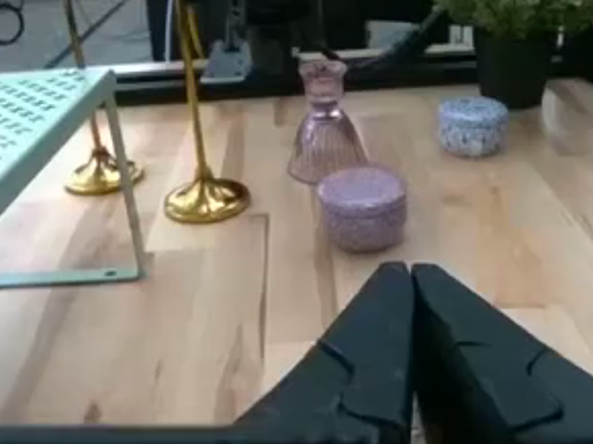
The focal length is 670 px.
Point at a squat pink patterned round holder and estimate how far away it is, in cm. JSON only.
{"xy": [360, 191], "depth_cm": 44.3}
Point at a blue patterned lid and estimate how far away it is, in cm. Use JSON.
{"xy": [465, 111], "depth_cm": 57.1}
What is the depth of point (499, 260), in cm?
43.0
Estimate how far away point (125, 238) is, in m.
0.459
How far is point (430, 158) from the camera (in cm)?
57.0
